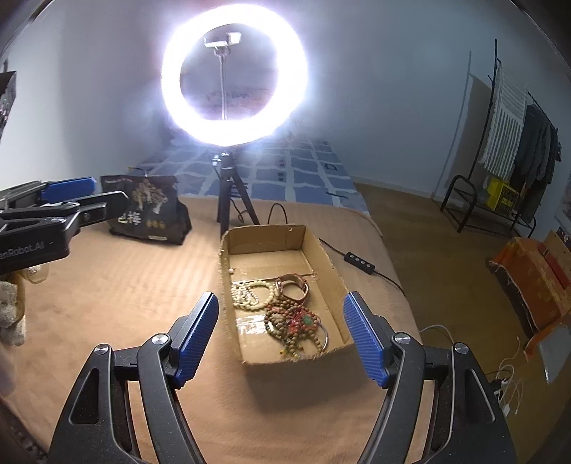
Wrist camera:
**what depth is the spot at pixel column 315, row 256 at
In cm, please. Round it.**
41 cm

**I want to know how far the spot at pixel column 305, row 146 is from the camera. In cm, please. Round it.**
124 cm

**Who is nearer to the camera, the spot at pixel column 259, row 364 or the spot at pixel column 253, row 342?**
the spot at pixel column 259, row 364

